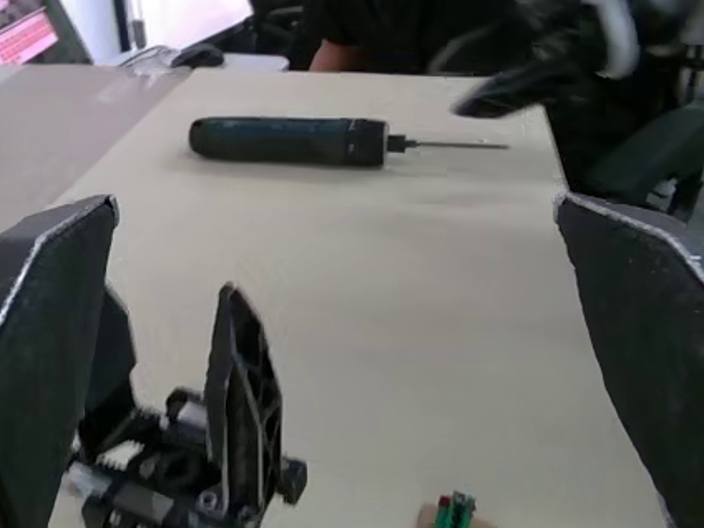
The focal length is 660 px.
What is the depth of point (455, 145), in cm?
57.8
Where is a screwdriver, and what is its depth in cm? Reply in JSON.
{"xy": [281, 140], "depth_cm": 55.8}
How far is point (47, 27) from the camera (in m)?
1.15
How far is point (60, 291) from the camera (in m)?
0.08
